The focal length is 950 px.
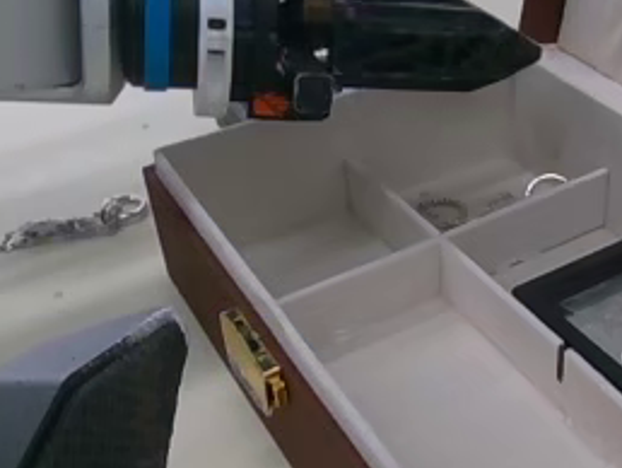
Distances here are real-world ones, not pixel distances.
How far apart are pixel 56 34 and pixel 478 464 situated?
192 millimetres

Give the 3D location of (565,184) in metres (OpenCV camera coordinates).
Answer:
(0.098, -0.019, 0.354)

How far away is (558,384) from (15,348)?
0.655 ft

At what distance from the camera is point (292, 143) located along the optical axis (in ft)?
1.233

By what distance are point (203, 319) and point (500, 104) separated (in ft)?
0.525

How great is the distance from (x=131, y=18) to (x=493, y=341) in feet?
0.533

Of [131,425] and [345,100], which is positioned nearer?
[131,425]

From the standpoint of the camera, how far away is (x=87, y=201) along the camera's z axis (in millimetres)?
442

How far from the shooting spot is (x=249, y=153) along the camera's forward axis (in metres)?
0.370

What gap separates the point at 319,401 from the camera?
25.0 centimetres

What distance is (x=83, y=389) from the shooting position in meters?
0.079

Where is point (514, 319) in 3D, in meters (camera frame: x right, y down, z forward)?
(0.067, 0.028, 0.305)

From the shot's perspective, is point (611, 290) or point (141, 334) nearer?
point (141, 334)

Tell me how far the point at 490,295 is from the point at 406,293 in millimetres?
36

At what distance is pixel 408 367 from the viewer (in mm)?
319

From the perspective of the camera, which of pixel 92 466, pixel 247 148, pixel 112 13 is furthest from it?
pixel 247 148

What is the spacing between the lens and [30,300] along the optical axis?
15.21 inches

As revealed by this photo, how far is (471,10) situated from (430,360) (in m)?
0.128

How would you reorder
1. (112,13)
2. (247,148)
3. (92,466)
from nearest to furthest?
1. (92,466)
2. (112,13)
3. (247,148)

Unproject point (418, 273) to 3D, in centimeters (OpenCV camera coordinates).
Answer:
(3.9, 1.4, 33.6)

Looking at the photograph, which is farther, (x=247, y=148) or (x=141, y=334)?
(x=247, y=148)

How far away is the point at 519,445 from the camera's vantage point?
0.284 metres

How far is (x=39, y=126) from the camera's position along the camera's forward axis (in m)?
0.505
